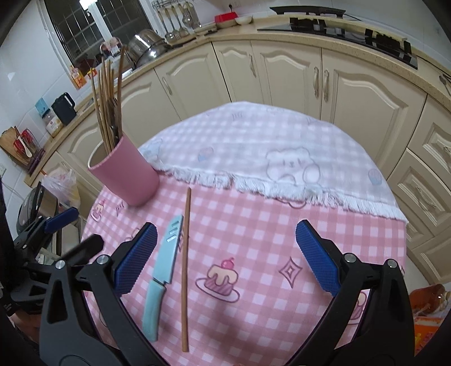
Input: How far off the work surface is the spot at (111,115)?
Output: 5.4 in.
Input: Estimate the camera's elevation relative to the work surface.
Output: 7.8 in.
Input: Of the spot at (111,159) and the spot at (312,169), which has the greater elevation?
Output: The spot at (111,159).
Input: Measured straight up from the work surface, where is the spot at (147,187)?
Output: 0.8 in.
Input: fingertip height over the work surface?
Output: 3.1 in.
